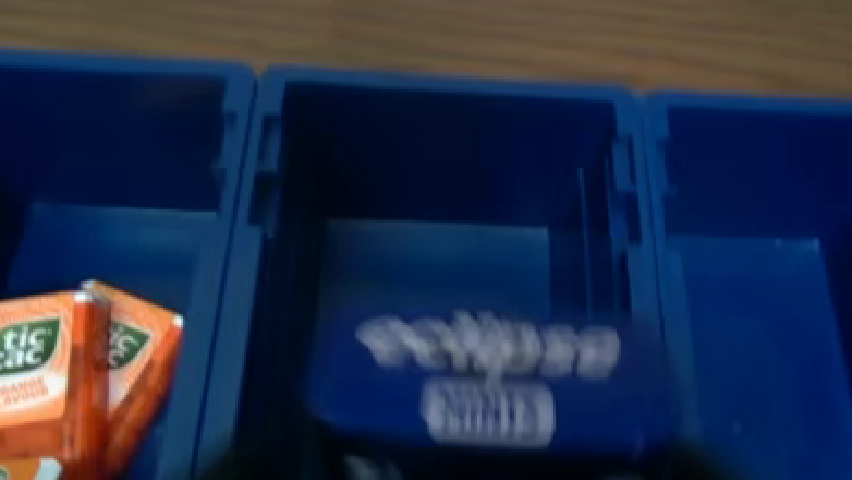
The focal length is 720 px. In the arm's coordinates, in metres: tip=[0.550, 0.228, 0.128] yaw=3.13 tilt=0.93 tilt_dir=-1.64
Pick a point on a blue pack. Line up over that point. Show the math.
Blue pack: at (493, 415)
Where the gripper would land: (475, 437)
Gap right in the image ≈ 0.000 m
Gap up in the image ≈ -0.001 m
Image right, in the arm's axes = (cos(yaw), sin(yaw)) = (cos(3.13), sin(3.13)) = (-1.000, 0.012)
Image up, in the arm's axes = (-sin(yaw), cos(yaw)) = (-0.012, -1.000)
Move = gap right · image right + gap up · image up = 0.000 · (-1.000, 0.012) + (-0.001) · (-0.012, -1.000) = (0.000, 0.001) m
New position = tip + move = (0.550, 0.228) + (0.000, 0.001) = (0.550, 0.229) m
Length of the move = √(0.000² + 0.001²) = 0.001 m
Lined up already (within 0.02 m)? 0.001 < 0.02, so yes
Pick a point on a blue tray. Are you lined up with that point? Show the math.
Blue tray: at (9, 175)
Where the gripper would land: (475, 437)
Gap right in the image ≈ -0.139 m
Gap up in the image ≈ 0.087 m
Image right, in the arm's axes = (cos(yaw), sin(yaw)) = (cos(3.13), sin(3.13)) = (-1.000, 0.012)
Image up, in the arm's axes = (-sin(yaw), cos(yaw)) = (-0.012, -1.000)
Move = gap right · image right + gap up · image up = -0.139 · (-1.000, 0.012) + 0.087 · (-0.012, -1.000) = (0.138, -0.089) m
New position = tip + move = (0.550, 0.228) + (0.138, -0.089) = (0.688, 0.139) m
Length of the move = √(0.138² + (-0.089)²) = 0.164 m
Lined up (within 0.02 m)? 0.164 ≥ 0.02, so no
